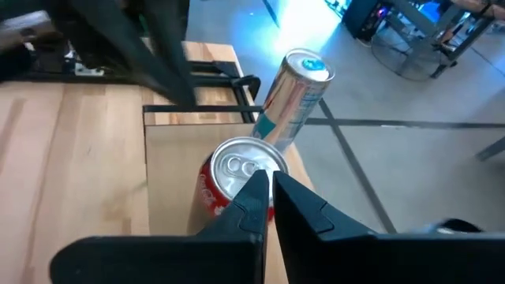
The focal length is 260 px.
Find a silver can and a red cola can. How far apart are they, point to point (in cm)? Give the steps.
Silver can: pixel (305, 74), depth ≈ 24.5 cm
Red cola can: pixel (245, 155), depth ≈ 17.7 cm
Gap in the image plane ≈ 9.2 cm
Depth gap = 24.5 − 17.7 = 6.8 cm
Total distance = √(gap in the image plane² + depth gap²) = √(9.2² + 6.8²) = 11.4 cm
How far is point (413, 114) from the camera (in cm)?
242.8
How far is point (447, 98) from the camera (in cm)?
282.3
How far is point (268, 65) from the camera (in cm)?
233.2
